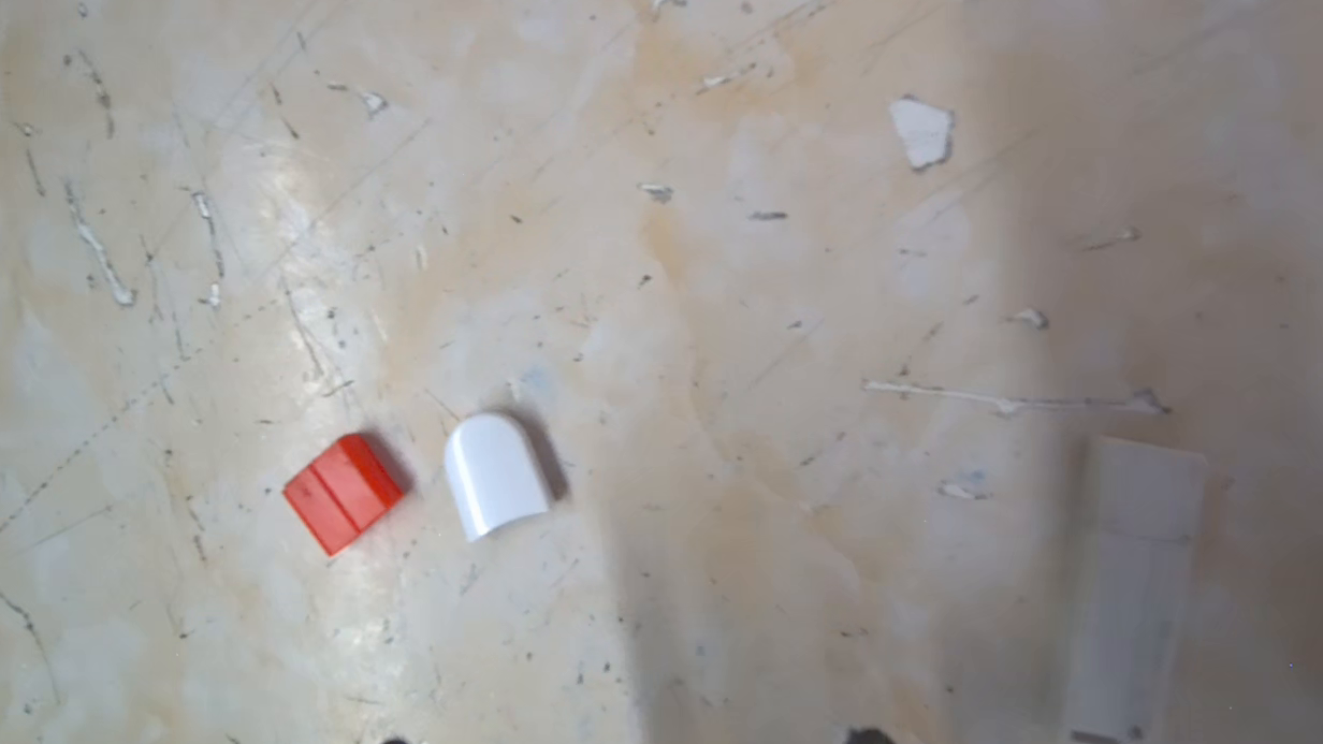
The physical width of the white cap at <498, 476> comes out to 1.8 cm.
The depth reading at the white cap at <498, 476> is 13.8 cm.
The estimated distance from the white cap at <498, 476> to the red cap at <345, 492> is 3.0 cm.
